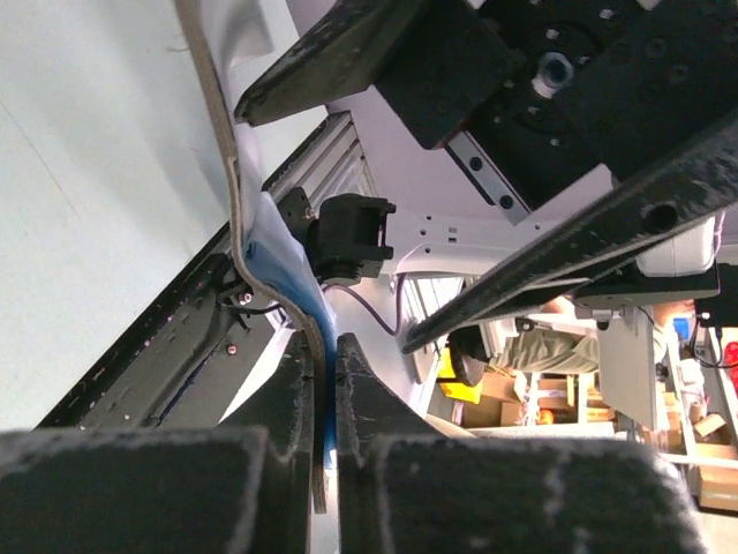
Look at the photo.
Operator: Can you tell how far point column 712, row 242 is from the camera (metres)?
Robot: 0.421 metres
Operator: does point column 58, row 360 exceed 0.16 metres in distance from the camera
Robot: Yes
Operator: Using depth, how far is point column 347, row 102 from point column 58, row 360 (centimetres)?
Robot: 56.9 centimetres
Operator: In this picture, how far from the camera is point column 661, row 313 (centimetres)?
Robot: 97.3 centimetres
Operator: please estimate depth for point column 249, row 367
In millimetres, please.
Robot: 525 millimetres
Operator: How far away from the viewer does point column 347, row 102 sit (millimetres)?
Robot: 764 millimetres
